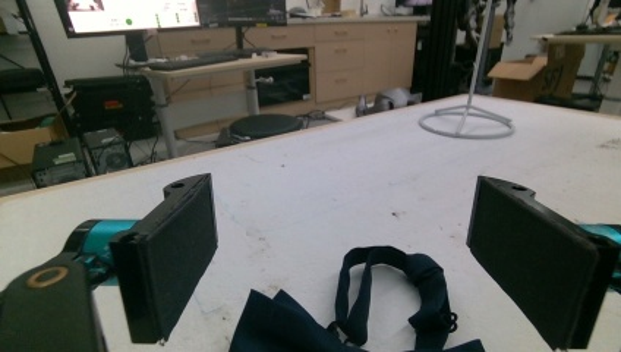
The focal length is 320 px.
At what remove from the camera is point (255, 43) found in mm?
2547

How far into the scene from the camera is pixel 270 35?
2.592 m

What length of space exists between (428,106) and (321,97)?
8.274 ft

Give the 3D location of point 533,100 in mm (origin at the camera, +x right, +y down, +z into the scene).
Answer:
(1407, -476, 1988)

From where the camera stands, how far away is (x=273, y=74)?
272.1cm

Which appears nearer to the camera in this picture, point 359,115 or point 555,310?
point 555,310

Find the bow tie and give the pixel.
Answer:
[432,294]

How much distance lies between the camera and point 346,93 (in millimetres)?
3199

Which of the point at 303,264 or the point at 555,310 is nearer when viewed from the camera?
the point at 555,310

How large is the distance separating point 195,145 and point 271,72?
931mm

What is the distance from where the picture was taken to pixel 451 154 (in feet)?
1.290

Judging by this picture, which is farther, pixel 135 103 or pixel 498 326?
pixel 135 103

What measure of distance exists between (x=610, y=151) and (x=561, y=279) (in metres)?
0.447

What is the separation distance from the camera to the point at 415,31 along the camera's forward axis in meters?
3.408

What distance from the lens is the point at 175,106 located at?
68.90 inches

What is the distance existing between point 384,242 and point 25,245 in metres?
0.285

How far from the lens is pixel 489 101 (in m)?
0.629

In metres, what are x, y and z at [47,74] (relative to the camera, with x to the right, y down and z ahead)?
(-1.761, -0.682, 2.111)
